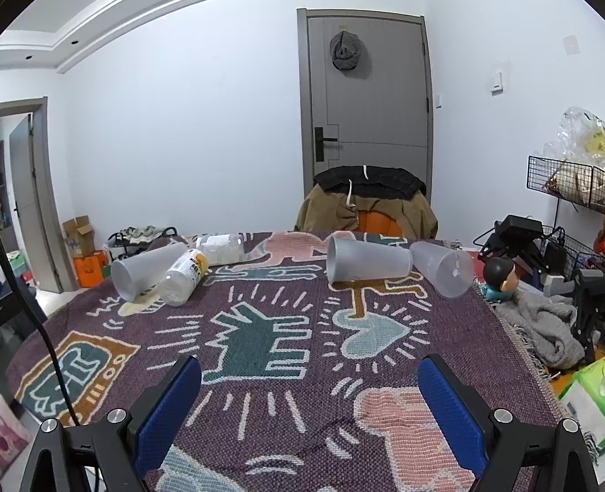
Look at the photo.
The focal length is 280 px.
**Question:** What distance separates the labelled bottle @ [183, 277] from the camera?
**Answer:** Around 44 cm.

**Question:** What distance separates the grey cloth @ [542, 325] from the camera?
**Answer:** Around 28 cm.

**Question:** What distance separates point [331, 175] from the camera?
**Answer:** Around 123 cm.

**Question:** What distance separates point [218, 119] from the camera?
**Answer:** Around 177 cm.

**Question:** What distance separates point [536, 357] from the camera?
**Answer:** Around 25 cm.

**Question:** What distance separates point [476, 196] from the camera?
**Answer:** Around 114 cm.

